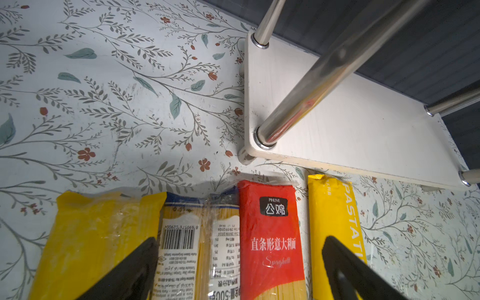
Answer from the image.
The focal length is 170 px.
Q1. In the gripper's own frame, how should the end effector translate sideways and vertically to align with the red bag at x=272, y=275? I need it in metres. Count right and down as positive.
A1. 0.035, 0.102

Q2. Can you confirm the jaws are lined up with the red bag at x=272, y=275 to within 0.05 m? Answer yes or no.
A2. no

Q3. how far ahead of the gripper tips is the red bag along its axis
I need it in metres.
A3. 0.041

